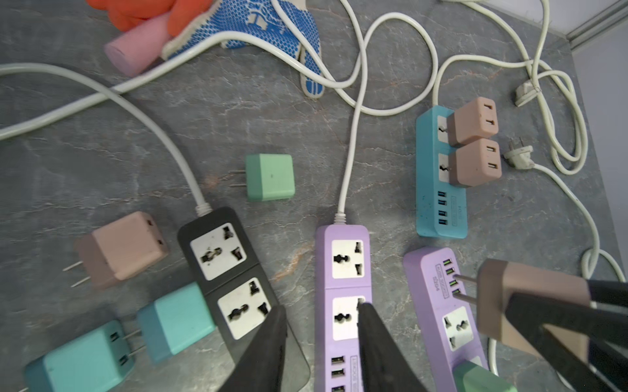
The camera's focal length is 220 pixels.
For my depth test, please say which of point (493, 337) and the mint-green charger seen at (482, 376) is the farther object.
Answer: It's the mint-green charger seen at (482, 376).
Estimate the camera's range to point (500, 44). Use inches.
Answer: That's 16.1 in.
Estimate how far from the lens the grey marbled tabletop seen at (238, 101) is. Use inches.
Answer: Close to 9.7 in.
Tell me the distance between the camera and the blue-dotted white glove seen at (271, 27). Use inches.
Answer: Estimated at 10.1 in.
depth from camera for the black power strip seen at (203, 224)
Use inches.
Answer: About 7.3 in from the camera.
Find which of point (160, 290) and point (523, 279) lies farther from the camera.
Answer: That's point (160, 290).
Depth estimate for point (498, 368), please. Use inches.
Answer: The depth is 11.0 in.
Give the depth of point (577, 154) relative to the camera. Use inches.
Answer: About 15.9 in.
